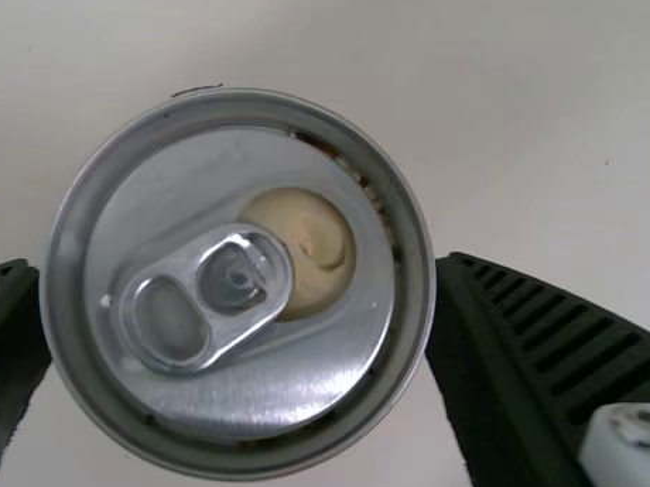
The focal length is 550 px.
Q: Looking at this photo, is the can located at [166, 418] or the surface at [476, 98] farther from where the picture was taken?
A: The surface at [476, 98]
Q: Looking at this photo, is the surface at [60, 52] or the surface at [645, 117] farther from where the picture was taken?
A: The surface at [645, 117]
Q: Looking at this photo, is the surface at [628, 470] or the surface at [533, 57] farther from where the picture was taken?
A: The surface at [533, 57]
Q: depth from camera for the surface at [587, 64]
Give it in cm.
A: Approximately 26.2 cm
